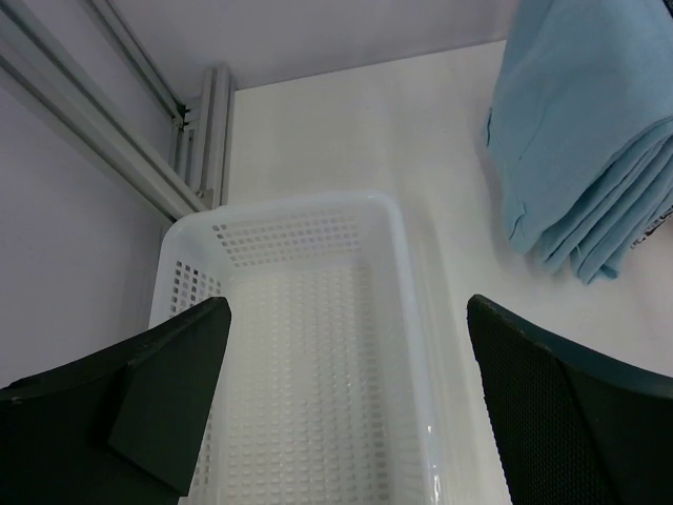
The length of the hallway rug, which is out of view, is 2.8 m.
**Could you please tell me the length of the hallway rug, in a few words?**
It is 2.8 m.

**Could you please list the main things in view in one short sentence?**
There is a white perforated basket, some folded light blue cloth, grey metal framing and two dark gripper fingers.

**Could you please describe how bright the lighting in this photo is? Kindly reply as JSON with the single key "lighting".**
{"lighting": "somewhat dim"}

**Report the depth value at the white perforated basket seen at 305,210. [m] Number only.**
0.454

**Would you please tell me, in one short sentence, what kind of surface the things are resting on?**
They are resting on a plain, pale, flat surface.

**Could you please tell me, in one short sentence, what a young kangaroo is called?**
A young kangaroo is called a joey.

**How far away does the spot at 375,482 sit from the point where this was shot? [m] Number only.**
0.415

